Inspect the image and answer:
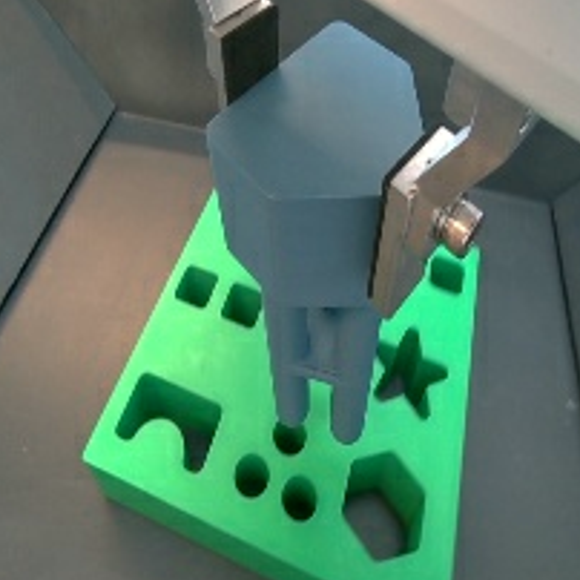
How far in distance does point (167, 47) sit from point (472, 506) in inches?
17.22

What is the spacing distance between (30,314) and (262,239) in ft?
1.06

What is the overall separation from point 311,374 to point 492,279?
0.911 feet

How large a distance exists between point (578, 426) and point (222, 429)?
11.19 inches

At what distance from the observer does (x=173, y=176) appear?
475 mm

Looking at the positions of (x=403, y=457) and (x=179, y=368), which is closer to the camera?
(x=403, y=457)

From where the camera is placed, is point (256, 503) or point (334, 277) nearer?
point (334, 277)

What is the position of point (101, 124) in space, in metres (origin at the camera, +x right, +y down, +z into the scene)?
(-0.210, -0.138, 0.502)

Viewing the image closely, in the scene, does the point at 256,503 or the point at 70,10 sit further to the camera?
the point at 70,10

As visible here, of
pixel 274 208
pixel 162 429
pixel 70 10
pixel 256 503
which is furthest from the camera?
pixel 70 10

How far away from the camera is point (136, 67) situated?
0.50m

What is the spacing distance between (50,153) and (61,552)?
0.29m

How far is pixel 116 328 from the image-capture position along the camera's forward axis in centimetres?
38.4

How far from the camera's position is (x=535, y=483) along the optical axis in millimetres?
331

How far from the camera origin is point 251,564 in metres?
0.29

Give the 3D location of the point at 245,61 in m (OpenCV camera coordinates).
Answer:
(-0.015, -0.057, 0.150)

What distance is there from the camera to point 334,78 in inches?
6.24

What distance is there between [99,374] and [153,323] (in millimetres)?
73

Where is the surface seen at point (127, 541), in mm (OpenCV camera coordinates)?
(-111, 129, 304)

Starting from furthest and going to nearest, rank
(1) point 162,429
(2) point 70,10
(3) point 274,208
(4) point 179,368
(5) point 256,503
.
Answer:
1. (2) point 70,10
2. (4) point 179,368
3. (1) point 162,429
4. (5) point 256,503
5. (3) point 274,208

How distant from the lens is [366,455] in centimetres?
28.6

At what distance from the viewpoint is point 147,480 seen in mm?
274

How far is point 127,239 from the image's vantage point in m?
0.43
